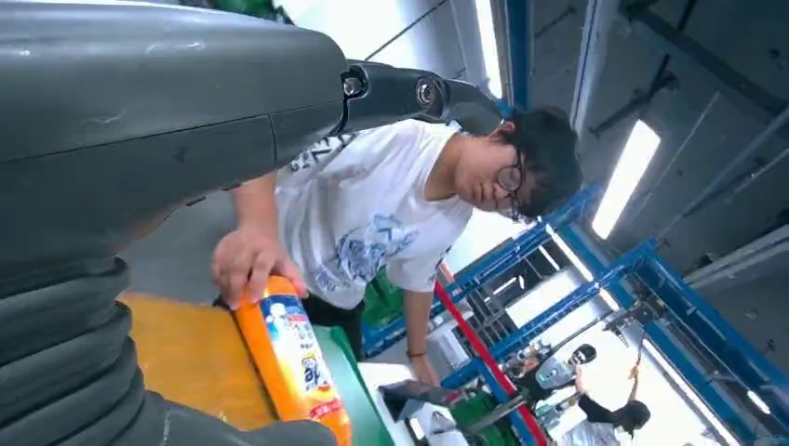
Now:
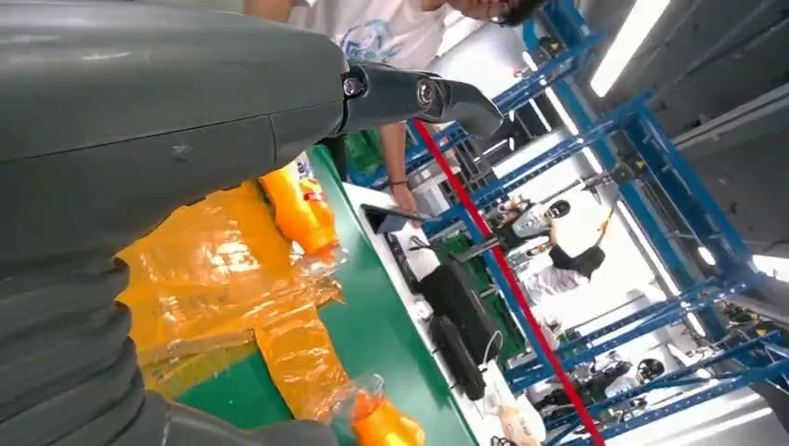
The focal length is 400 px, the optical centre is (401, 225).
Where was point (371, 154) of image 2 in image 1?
[384, 307]
